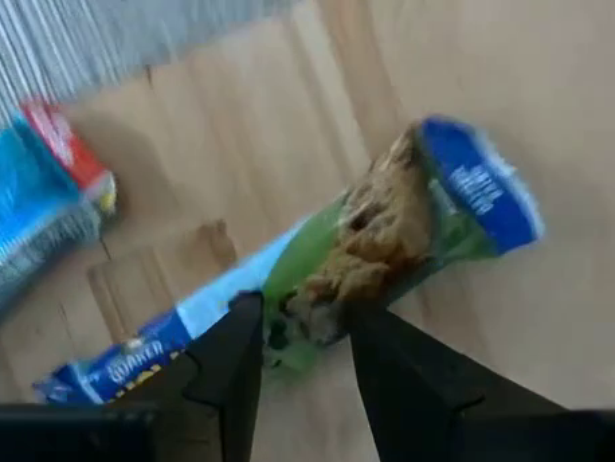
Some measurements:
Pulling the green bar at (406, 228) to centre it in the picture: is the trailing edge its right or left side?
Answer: Right.
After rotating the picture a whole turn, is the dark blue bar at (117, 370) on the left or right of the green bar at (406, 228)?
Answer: Left.
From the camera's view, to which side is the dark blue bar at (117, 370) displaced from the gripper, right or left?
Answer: Left.
